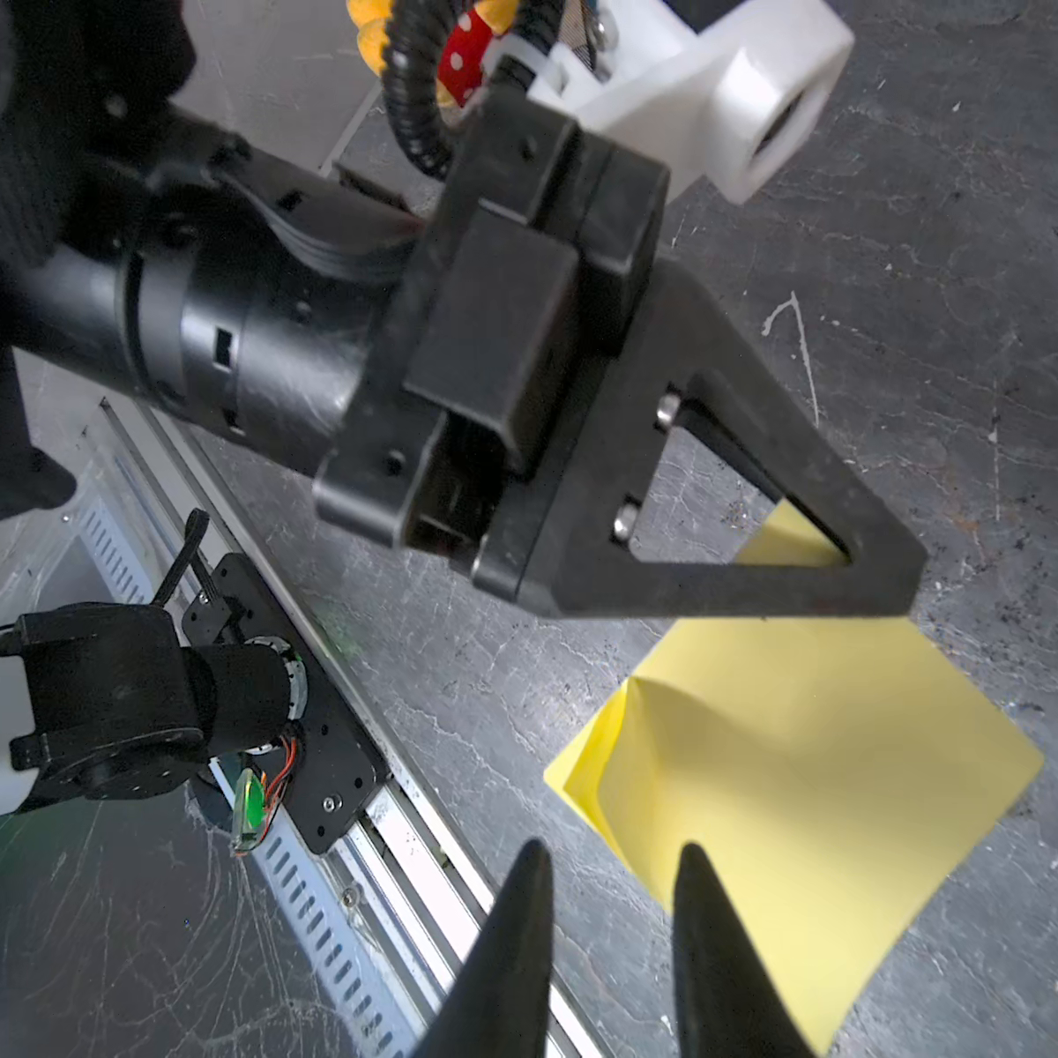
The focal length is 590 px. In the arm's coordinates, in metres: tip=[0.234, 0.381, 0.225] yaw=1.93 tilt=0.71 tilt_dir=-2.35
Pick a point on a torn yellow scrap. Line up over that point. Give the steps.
Torn yellow scrap: at (799, 743)
Spot straight below the gripper: (675, 812)
Offset right in the picture ~ 0.026 m
Offset up in the picture ~ 0.014 m
Picture right, in the arm's axes = (cos(yaw), sin(yaw)) = (cos(1.93), sin(1.93)) = (-0.352, 0.936)
Picture up, in the arm's axes = (-sin(yaw), cos(yaw)) = (-0.936, -0.352)
Move = offset right * picture right + offset up * picture up = 0.026 * (-0.352, 0.936) + 0.014 * (-0.936, -0.352) = (-0.022, 0.019) m
Target = tip + move = (0.234, 0.381) + (-0.022, 0.019) = (0.212, 0.400) m
Length of the move = sqrt((-0.022)**2 + 0.019**2) = 0.029 m
Already lined up (within 0.02 m)? 0.029 >= 0.02, so no
